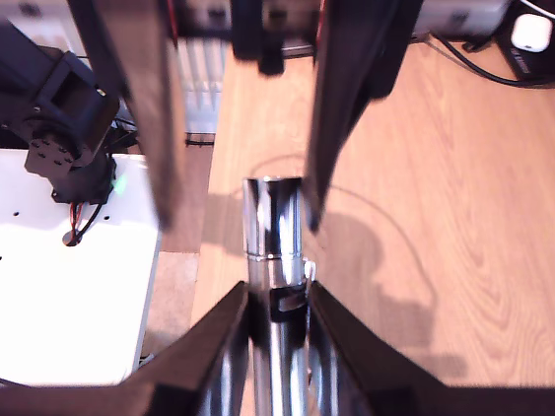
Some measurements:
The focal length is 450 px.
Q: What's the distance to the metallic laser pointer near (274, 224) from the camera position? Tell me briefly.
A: Depth: 5 inches.
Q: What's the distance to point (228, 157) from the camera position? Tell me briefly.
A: Depth: 20 inches.
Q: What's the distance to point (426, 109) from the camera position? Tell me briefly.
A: Depth: 22 inches.
